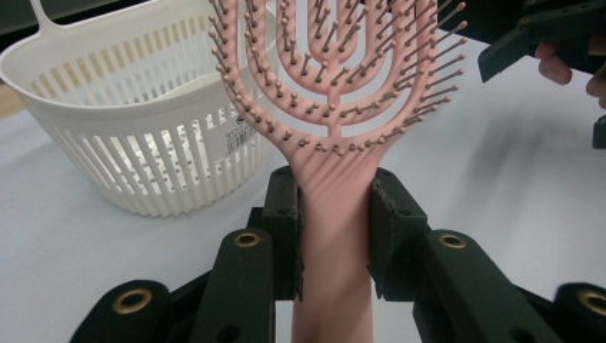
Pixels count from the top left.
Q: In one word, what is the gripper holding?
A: Hairbrush
Q: I need the actual distance from the basket located at x=143, y=143 to the surface at x=535, y=76, not the on-screen one. Tell me briefly.
A: Straight line: 18 in.
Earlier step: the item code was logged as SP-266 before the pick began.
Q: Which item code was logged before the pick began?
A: SP-266
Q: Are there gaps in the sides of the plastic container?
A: Yes, its sides have many narrow slots.
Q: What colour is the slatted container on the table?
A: Creamy white
